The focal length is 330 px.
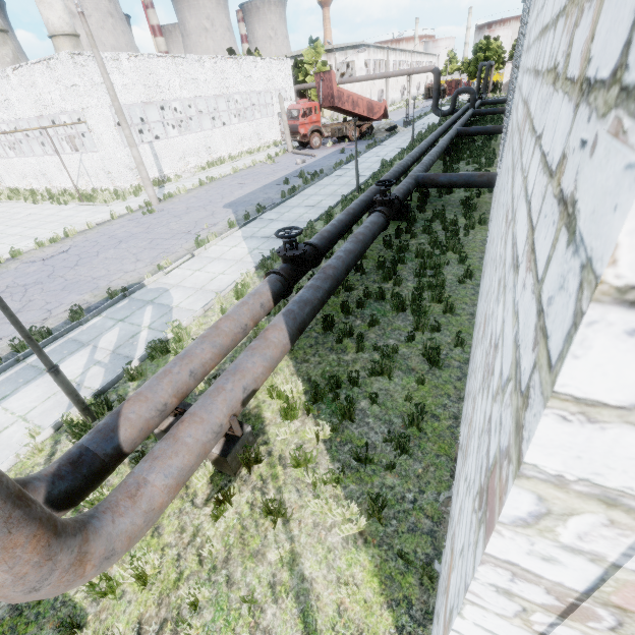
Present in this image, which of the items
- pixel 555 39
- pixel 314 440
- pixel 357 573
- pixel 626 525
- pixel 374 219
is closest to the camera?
pixel 626 525

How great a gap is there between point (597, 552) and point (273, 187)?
20978mm

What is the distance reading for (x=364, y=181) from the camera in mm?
18094

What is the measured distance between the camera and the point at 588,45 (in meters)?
0.89

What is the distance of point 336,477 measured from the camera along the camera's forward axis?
443 centimetres

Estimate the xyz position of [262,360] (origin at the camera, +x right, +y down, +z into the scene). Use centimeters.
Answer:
(-85, 67, 506)

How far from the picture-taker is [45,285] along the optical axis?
11.5 metres

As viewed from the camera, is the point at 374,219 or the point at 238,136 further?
the point at 238,136

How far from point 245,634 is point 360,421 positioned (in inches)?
114

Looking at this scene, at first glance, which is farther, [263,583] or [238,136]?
[238,136]

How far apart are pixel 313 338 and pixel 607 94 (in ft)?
22.1

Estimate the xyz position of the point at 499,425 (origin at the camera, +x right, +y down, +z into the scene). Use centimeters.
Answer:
(72, 43, 129)

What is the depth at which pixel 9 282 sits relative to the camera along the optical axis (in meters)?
12.1

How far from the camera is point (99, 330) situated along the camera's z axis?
8624 millimetres

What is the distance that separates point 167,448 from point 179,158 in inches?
1131

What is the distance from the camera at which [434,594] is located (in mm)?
3477

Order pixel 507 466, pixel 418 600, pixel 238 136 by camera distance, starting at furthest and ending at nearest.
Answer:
1. pixel 238 136
2. pixel 418 600
3. pixel 507 466

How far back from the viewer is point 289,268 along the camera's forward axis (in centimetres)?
750

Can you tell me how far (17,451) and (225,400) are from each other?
4.06 metres

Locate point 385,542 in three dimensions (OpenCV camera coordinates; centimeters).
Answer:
(82, 270, 392)

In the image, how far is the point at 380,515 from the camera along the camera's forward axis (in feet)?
12.9

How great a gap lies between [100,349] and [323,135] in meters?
29.1

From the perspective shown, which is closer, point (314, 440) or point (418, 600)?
point (418, 600)
